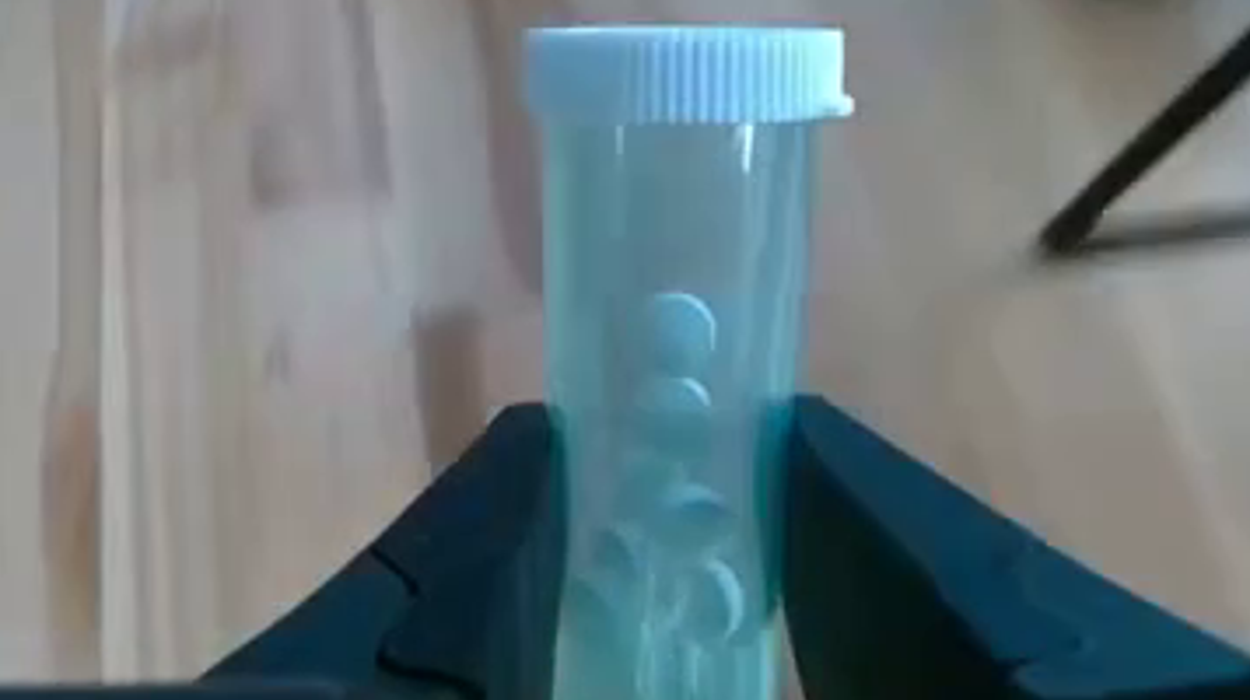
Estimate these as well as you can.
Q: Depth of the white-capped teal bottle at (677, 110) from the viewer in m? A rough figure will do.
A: 0.09 m
